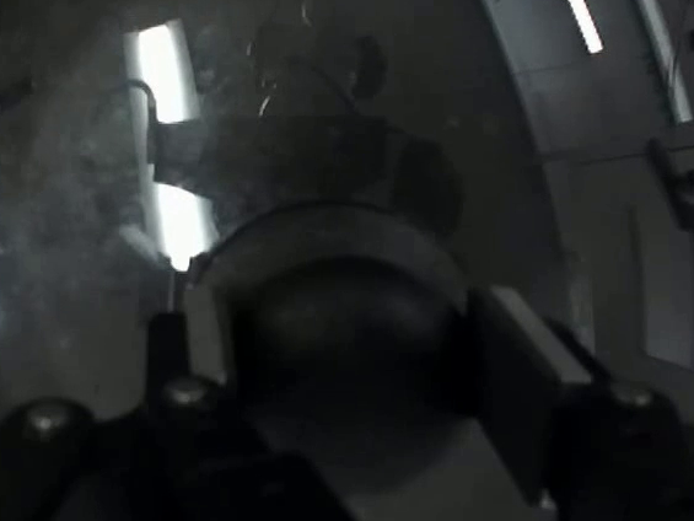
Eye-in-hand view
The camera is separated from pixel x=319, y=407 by 6.1in.
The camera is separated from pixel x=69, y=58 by 7.6in.
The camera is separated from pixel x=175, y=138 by 7.7in.
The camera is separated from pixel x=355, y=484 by 6.3in.
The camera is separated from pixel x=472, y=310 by 6.7in.
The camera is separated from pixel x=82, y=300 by 7.7in.
